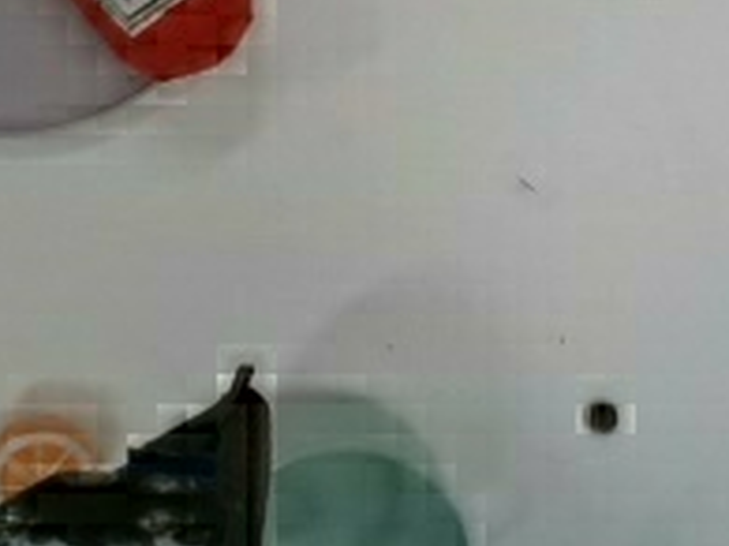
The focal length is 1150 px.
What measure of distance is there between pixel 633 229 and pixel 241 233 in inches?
7.00

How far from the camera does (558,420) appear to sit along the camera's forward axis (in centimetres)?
52.5

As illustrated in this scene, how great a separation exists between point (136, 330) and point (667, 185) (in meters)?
0.249

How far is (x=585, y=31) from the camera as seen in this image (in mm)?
525

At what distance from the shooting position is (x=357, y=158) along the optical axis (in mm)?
522

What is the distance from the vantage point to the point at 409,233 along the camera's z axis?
525 mm

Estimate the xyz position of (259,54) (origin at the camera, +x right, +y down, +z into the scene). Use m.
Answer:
(-0.047, -0.099, 0.518)

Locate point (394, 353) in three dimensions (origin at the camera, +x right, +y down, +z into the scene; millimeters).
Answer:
(13, 36, 523)

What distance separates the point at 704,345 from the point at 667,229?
5.4 centimetres

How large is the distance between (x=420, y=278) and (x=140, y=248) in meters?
0.128

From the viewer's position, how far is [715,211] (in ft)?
1.739

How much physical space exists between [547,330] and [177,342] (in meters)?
0.167

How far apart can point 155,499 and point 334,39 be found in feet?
1.367

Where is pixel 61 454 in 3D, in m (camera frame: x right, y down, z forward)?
(-0.134, 0.080, 0.511)

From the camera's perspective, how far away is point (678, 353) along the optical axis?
52.8 cm

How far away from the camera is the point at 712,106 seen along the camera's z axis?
0.531 meters

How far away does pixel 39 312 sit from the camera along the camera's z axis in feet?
1.679

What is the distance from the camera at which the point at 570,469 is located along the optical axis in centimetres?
52.6
